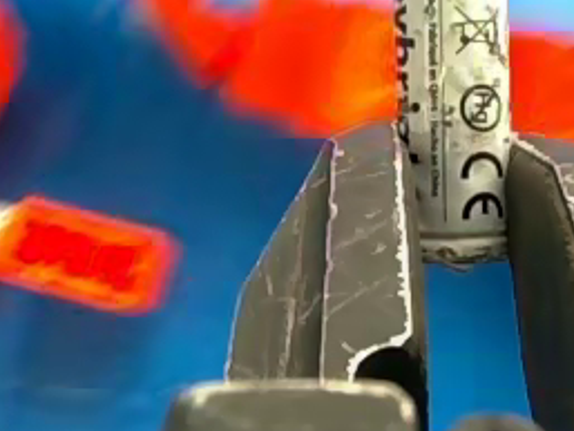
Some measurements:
When the spot at (x=112, y=74) and the whitish-grey battery @ (x=447, y=30) are compared by camera distance, the farther is the spot at (x=112, y=74).
The whitish-grey battery @ (x=447, y=30) and the spot at (x=407, y=204) are 27 mm apart.
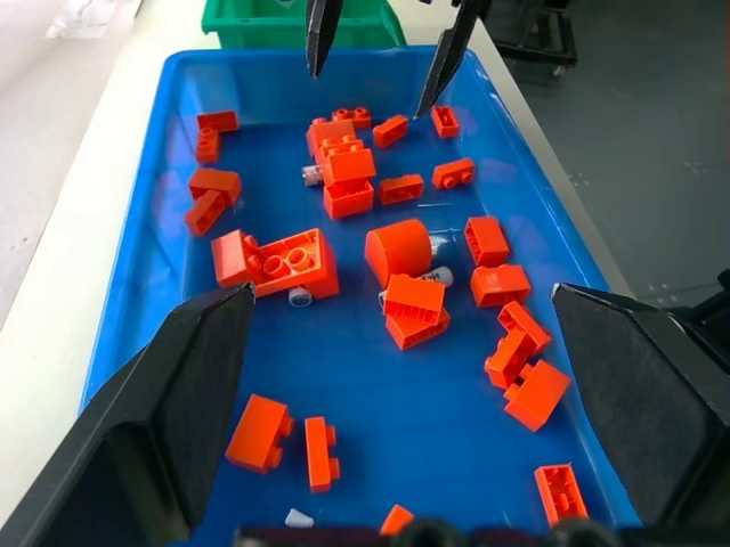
When the rounded orange block @ (x=396, y=250) and the spot at (x=340, y=465) are compared by camera distance, the farther is the rounded orange block @ (x=396, y=250).
The rounded orange block @ (x=396, y=250) and the spot at (x=283, y=218) are 91 mm apart.
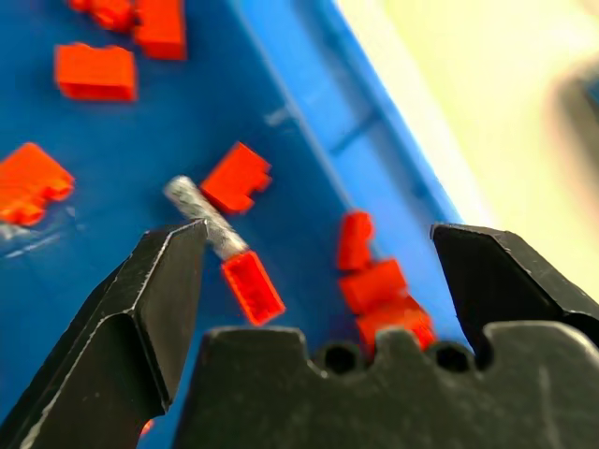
The spot at (x=218, y=127) and the spot at (x=198, y=47) are 49 mm apart.
